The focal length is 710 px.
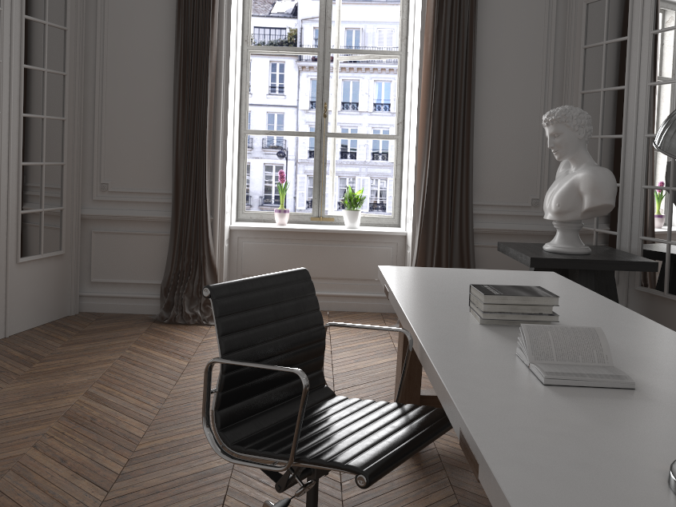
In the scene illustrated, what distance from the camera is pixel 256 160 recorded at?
8956 millimetres

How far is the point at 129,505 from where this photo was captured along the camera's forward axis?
2.66 metres

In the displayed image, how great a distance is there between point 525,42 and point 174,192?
2965mm

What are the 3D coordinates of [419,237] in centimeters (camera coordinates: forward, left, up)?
(544, -62, 12)

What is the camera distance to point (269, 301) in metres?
2.18

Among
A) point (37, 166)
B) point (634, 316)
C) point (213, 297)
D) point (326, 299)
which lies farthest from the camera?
point (326, 299)

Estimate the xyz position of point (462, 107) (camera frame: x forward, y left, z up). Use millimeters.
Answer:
(5350, -950, 1114)

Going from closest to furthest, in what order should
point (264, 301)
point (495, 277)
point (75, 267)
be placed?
1. point (264, 301)
2. point (495, 277)
3. point (75, 267)

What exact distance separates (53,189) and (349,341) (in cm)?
243

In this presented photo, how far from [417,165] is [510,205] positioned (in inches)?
32.3

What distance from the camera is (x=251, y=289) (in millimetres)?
2123

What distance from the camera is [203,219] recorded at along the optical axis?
17.8ft

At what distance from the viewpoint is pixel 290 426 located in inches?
83.0

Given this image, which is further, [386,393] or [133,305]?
[133,305]

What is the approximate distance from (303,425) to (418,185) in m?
3.58

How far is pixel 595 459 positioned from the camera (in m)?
1.39

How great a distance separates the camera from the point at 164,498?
2724mm

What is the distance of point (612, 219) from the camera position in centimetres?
497

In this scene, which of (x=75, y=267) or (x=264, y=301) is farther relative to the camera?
(x=75, y=267)

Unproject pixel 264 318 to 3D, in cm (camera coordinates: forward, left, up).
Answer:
(214, 22, -19)

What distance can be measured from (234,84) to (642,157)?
3.15 metres

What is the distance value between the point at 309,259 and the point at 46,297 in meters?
2.08

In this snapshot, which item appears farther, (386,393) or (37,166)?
(37,166)
